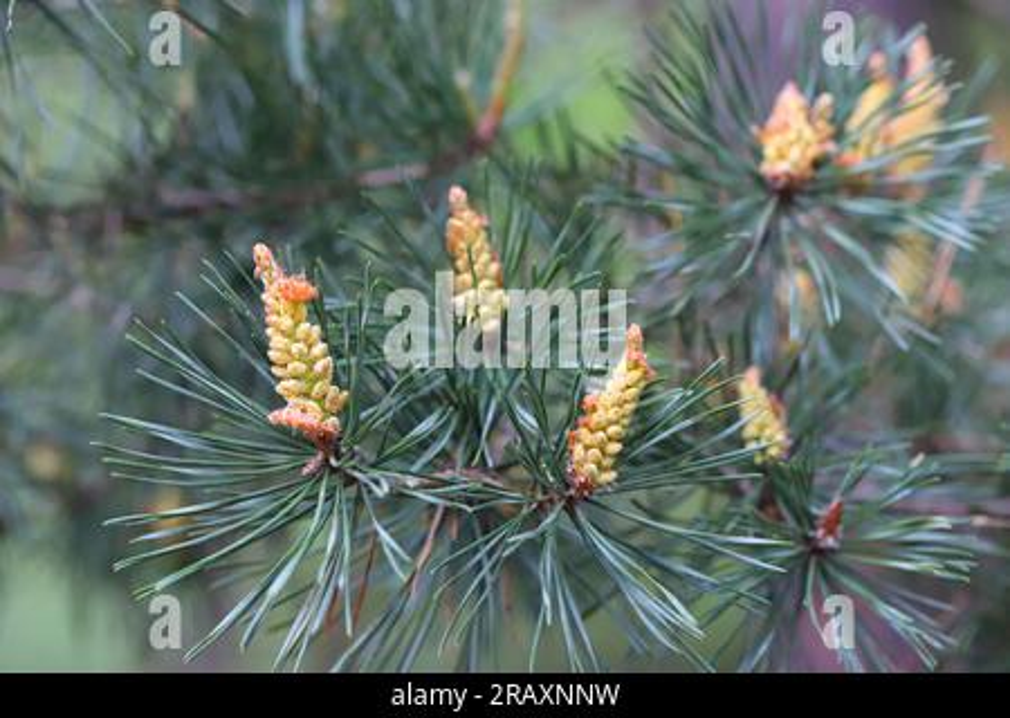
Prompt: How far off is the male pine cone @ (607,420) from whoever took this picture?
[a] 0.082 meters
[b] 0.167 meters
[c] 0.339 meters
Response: [c]

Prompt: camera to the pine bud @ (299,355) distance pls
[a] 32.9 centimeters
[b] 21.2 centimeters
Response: [a]

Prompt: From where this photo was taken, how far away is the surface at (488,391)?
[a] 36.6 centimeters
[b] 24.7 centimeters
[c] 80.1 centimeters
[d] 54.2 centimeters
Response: [a]

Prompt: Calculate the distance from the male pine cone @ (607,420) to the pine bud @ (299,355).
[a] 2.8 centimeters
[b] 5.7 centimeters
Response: [b]

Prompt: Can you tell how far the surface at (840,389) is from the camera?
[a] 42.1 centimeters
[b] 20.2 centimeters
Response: [a]

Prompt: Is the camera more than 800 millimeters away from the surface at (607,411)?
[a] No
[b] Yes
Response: [a]

